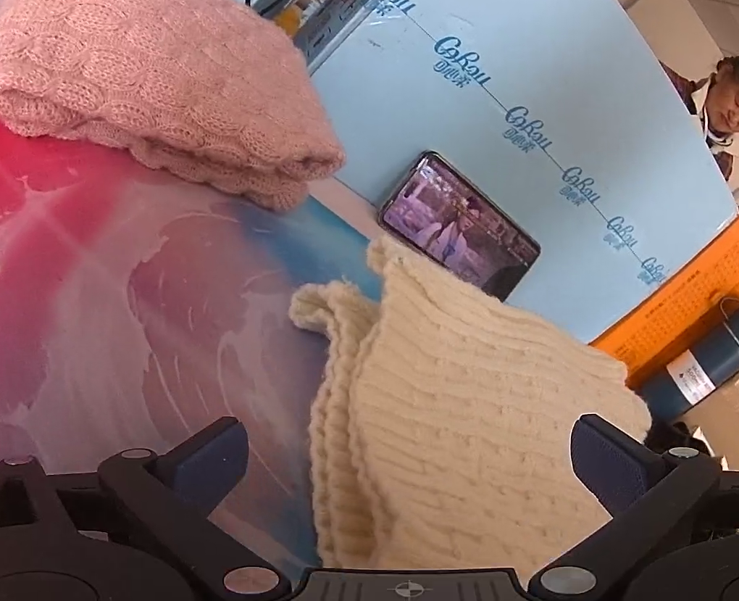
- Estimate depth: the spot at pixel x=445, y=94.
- ~40.3 cm
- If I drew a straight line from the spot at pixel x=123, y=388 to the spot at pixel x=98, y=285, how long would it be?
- ~4.3 cm
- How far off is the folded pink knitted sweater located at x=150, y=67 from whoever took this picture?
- ~21.3 cm
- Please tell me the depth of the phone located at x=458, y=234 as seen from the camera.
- ~46.9 cm
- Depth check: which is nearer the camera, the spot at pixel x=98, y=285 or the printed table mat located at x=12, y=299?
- The printed table mat located at x=12, y=299
